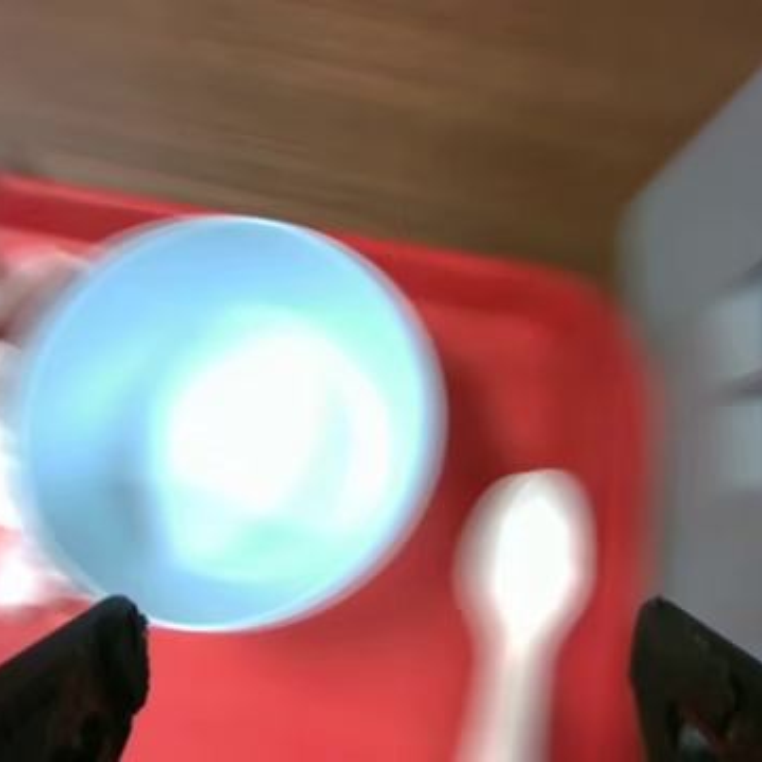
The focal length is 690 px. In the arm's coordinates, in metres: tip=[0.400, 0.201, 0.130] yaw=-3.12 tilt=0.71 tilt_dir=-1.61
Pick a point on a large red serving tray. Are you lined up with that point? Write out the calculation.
Large red serving tray: pixel (339, 686)
Going straight down, the gripper lands at: (367, 597)
Gap right in the picture ≈ -0.009 m
Gap up in the picture ≈ -0.027 m
Picture right, in the arm's axes = (cos(yaw), sin(yaw)) = (cos(-3.12), sin(-3.12)) = (-1.000, -0.022)
Picture up, in the arm's axes = (-sin(yaw), cos(yaw)) = (0.022, -1.000)
Move = gap right · picture right + gap up · picture up = -0.009 · (-1.000, -0.022) + (-0.027) · (0.022, -1.000) = (0.008, 0.027) m
New position = tip + move = (0.400, 0.201) + (0.008, 0.027) = (0.408, 0.228) m
Distance to move = √(0.008² + 0.027²) = 0.028 m
Lined up (within 0.02 m)? 0.028 ≥ 0.02, so no
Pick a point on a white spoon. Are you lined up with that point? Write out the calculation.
White spoon: pixel (528, 540)
Going straight down, the gripper lands at: (367, 597)
Gap right in the picture ≈ 0.052 m
Gap up in the picture ≈ 0.019 m
Picture right, in the arm's axes = (cos(yaw), sin(yaw)) = (cos(-3.12), sin(-3.12)) = (-1.000, -0.022)
Picture up, in the arm's axes = (-sin(yaw), cos(yaw)) = (0.022, -1.000)
Move = gap right · picture right + gap up · picture up = 0.052 · (-1.000, -0.022) + 0.019 · (0.022, -1.000) = (-0.052, -0.020) m
New position = tip + move = (0.400, 0.201) + (-0.052, -0.020) = (0.348, 0.181) m
Distance to move = √((-0.052)² + (-0.020)²) = 0.056 m
Lined up (within 0.02 m)? 0.056 ≥ 0.02, so no
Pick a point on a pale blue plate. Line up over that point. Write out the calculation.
Pale blue plate: pixel (231, 398)
Going straight down, the gripper lands at: (367, 597)
Gap right in the picture ≈ -0.049 m
Gap up in the picture ≈ 0.066 m
Picture right, in the arm's axes = (cos(yaw), sin(yaw)) = (cos(-3.12), sin(-3.12)) = (-1.000, -0.022)
Picture up, in the arm's axes = (-sin(yaw), cos(yaw)) = (0.022, -1.000)
Move = gap right · picture right + gap up · picture up = -0.049 · (-1.000, -0.022) + 0.066 · (0.022, -1.000) = (0.050, -0.065) m
New position = tip + move = (0.400, 0.201) + (0.050, -0.065) = (0.450, 0.136) m
Distance to move = √(0.050² + (-0.065)²) = 0.082 m
Lined up already (within 0.02 m)? 0.082 ≥ 0.02, so no
